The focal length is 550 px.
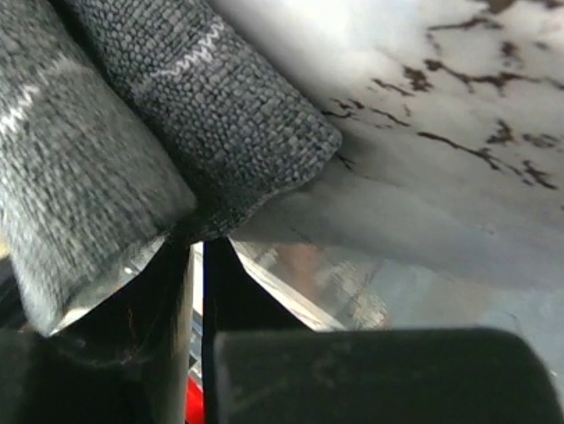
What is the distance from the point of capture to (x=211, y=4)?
2.54 inches

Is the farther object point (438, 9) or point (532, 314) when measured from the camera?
point (532, 314)

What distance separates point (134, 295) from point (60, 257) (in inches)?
1.10

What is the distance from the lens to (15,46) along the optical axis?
0.206 feet

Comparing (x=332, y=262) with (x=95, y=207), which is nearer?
(x=95, y=207)

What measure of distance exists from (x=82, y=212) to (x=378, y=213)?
1.53 inches

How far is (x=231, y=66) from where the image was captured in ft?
0.206

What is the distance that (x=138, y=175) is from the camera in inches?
2.76

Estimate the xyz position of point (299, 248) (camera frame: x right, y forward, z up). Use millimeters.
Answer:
(3, 113, -7)

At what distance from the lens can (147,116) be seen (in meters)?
0.069

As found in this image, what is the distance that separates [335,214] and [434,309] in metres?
0.021

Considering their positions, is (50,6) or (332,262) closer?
(50,6)

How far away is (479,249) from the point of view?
0.065m

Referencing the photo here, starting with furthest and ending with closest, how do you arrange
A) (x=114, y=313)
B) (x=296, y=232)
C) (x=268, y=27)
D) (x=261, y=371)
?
1. (x=296, y=232)
2. (x=114, y=313)
3. (x=268, y=27)
4. (x=261, y=371)

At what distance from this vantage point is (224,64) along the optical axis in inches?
2.47

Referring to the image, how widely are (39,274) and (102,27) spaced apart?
0.111ft

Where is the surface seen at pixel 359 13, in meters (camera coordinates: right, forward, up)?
(0.007, 0.049, 0.018)

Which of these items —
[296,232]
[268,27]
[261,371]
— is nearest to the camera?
[261,371]

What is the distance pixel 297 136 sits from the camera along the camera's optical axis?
2.52 inches

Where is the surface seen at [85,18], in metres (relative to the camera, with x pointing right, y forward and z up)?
(-0.025, 0.065, 0.024)

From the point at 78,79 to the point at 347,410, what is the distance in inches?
2.03

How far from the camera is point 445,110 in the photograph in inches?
2.02
